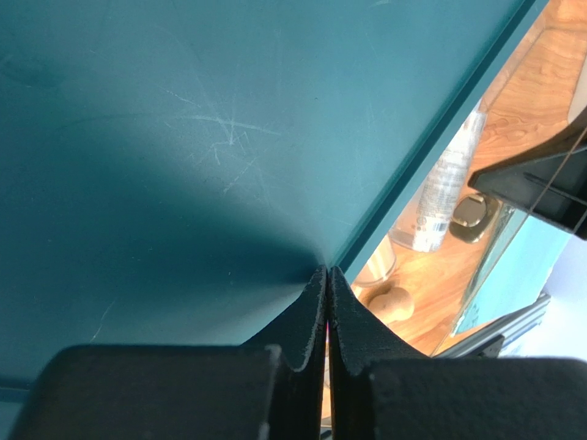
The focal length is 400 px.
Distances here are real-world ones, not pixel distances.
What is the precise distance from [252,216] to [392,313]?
35.7cm

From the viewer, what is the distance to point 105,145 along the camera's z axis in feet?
0.30

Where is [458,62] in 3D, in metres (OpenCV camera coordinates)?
(0.063, -0.060, 0.146)

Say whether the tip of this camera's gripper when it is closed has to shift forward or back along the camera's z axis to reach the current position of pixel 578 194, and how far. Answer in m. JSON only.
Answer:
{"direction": "forward", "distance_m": 0.120}

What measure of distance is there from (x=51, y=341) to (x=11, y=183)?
0.141ft

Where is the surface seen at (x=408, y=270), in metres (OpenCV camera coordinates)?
(0.144, 0.063, 0.482)

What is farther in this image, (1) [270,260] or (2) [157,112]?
(1) [270,260]

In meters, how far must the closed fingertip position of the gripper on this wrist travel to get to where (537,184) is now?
0.21

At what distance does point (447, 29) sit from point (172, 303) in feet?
0.42

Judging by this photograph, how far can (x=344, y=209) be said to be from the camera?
0.474 ft

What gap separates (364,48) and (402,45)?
0.054ft

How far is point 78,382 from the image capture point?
0.03 meters

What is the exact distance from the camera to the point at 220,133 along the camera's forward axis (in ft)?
0.35

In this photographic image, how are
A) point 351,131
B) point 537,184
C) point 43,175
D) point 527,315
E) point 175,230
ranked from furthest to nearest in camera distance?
point 527,315 > point 537,184 > point 351,131 > point 175,230 > point 43,175

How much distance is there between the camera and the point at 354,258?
0.499ft

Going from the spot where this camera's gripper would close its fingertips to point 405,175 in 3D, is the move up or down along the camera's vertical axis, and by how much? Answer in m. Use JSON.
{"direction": "up", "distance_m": 0.038}

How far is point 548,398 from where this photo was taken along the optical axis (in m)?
0.03

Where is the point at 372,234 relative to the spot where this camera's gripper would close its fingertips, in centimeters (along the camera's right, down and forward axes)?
(1.8, -1.5, 0.4)

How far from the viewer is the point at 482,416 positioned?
0.03 m

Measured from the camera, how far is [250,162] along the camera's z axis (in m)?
0.12

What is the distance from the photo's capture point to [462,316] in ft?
2.02

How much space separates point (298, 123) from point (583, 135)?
24.7cm

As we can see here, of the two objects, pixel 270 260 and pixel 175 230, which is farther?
pixel 270 260

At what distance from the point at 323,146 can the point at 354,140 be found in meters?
0.01

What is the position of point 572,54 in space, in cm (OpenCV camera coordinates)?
(37.5, -22.3, 49.9)

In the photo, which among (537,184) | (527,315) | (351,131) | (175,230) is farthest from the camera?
(527,315)

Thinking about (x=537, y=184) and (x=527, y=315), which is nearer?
(x=537, y=184)
